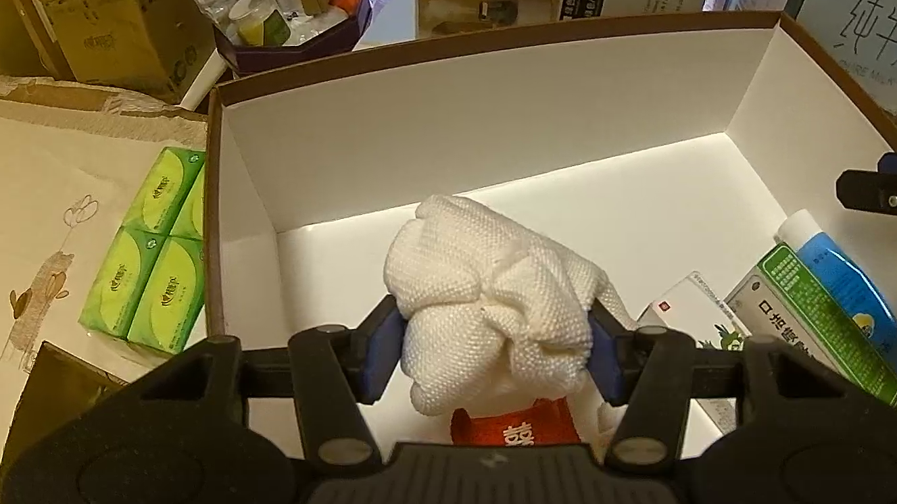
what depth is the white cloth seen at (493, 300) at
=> 13.1 cm, roughly.
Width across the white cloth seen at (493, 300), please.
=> Roughly 5.9 cm.
